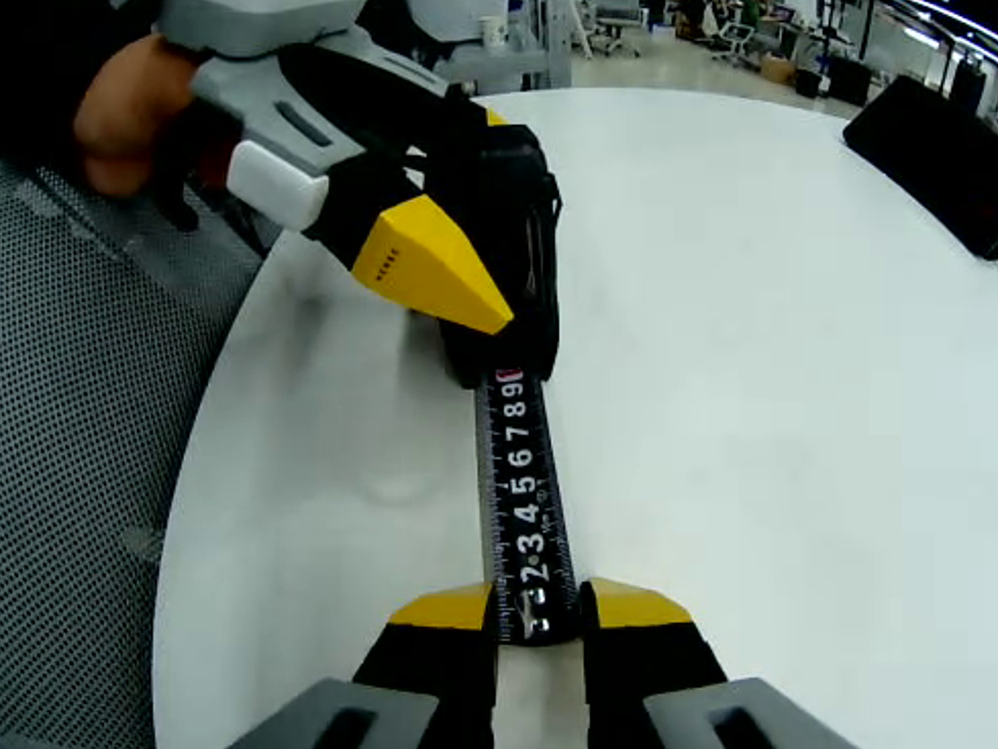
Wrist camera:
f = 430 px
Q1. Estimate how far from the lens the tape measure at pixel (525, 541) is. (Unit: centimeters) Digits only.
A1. 12.1

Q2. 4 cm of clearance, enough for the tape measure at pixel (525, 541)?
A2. Yes

